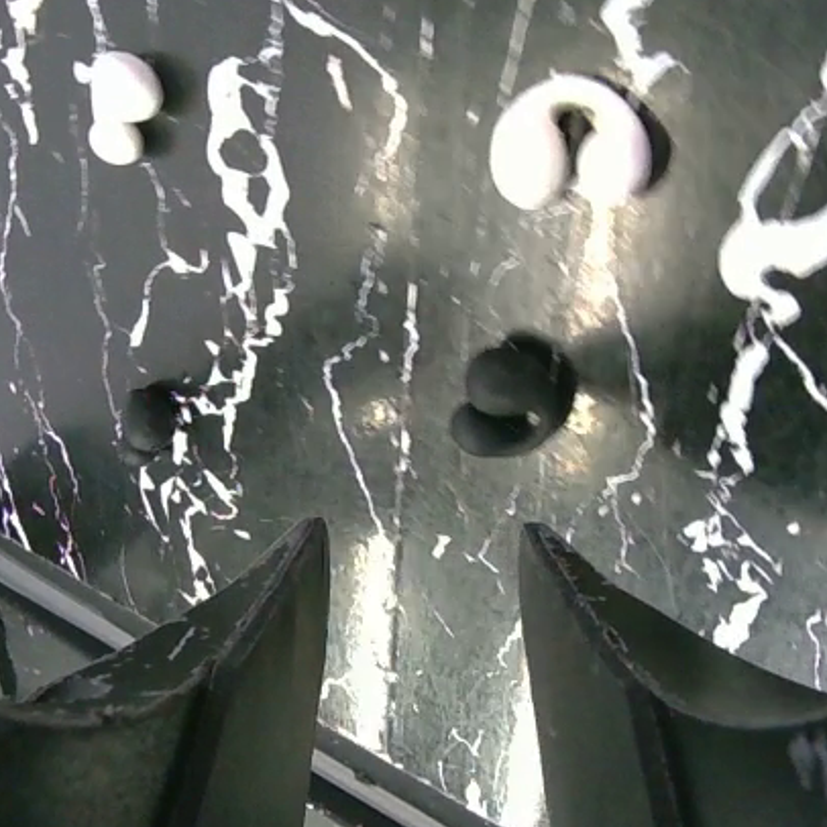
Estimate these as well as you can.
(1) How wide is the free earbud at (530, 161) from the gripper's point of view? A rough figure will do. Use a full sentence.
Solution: For the free earbud at (530, 161), the width is 2 cm.
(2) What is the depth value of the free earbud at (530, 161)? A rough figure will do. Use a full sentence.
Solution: The free earbud at (530, 161) sits 15 cm from the camera.
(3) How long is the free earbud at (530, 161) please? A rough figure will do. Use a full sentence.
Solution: The real-world length of the free earbud at (530, 161) comes to approximately 3 cm.
